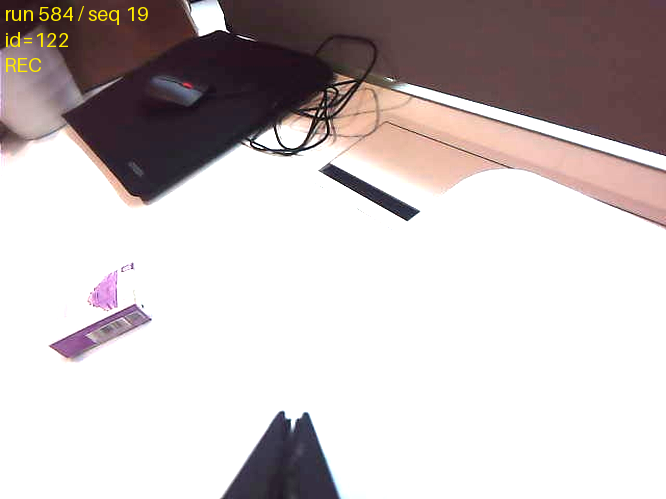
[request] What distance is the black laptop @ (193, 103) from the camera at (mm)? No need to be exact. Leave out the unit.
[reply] 578
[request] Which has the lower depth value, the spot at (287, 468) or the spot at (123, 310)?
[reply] spot at (287, 468)
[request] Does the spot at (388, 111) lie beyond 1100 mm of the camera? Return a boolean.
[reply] False
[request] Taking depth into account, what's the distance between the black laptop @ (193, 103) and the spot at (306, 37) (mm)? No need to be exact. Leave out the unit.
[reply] 158
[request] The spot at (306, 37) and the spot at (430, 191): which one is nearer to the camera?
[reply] spot at (430, 191)
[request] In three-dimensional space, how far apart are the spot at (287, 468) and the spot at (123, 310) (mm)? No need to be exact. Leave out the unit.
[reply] 313
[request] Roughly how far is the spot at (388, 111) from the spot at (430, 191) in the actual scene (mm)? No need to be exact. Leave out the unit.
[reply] 142
